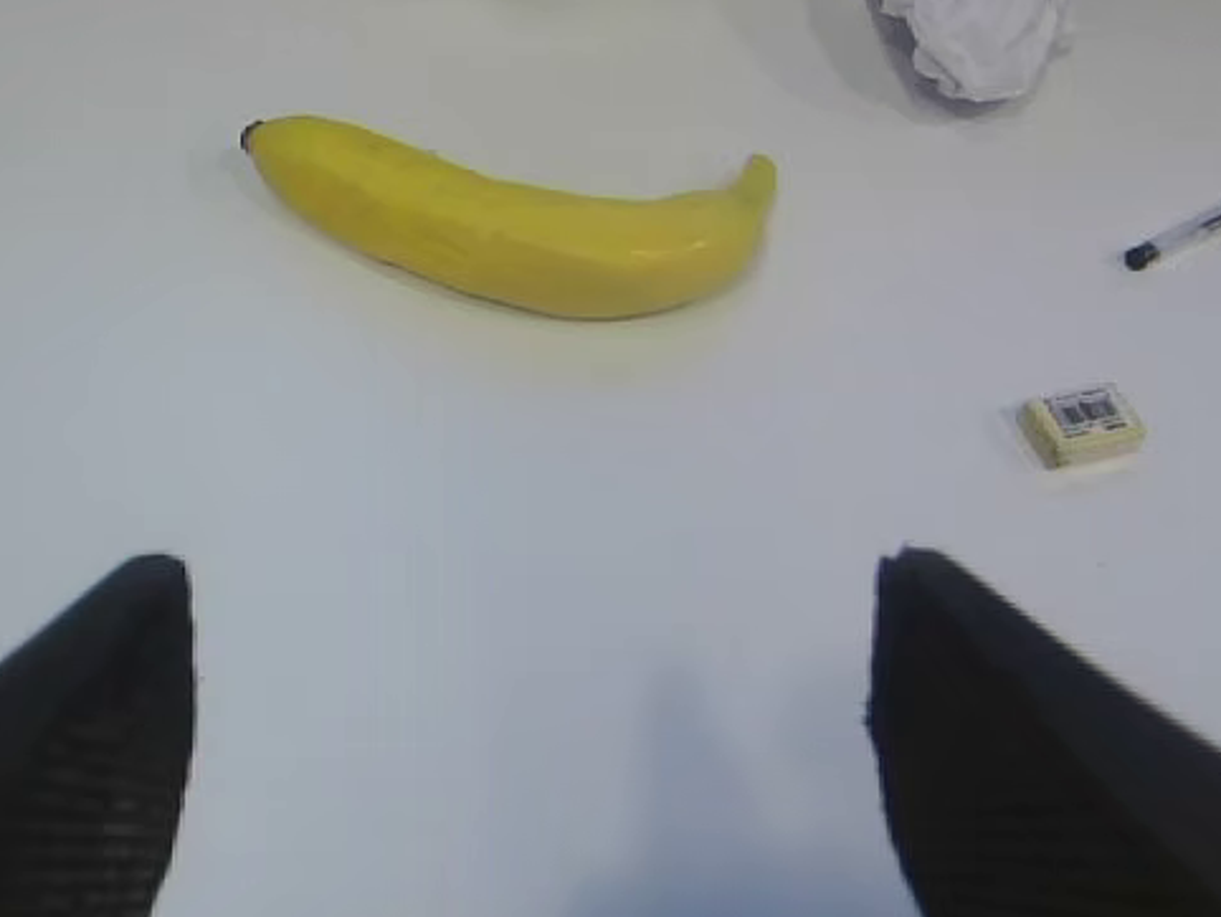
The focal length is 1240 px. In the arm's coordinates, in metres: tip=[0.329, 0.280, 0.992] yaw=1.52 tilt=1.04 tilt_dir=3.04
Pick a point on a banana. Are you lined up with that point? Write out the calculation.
Banana: at (502, 219)
Going straight down, the gripper lands: below the image
Error right in the image ≈ 0.010 m
Error up in the image ≈ 0.230 m
Image right, in the arm's axes = (cos(yaw), sin(yaw)) = (cos(1.52), sin(1.52)) = (0.051, 0.999)
Image up, in the arm's axes = (-sin(yaw), cos(yaw)) = (-0.999, 0.051)
Move = error right × image right + error up × image up = 0.010 × (0.051, 0.999) + 0.230 × (-0.999, 0.051) = (-0.229, 0.022) m
New position = tip + move = (0.329, 0.280) + (-0.229, 0.022) = (0.100, 0.302) m
Length of the move = √((-0.229)² + 0.022²) = 0.230 m
Lined up (within 0.02 m)? 0.230 ≥ 0.02, so no
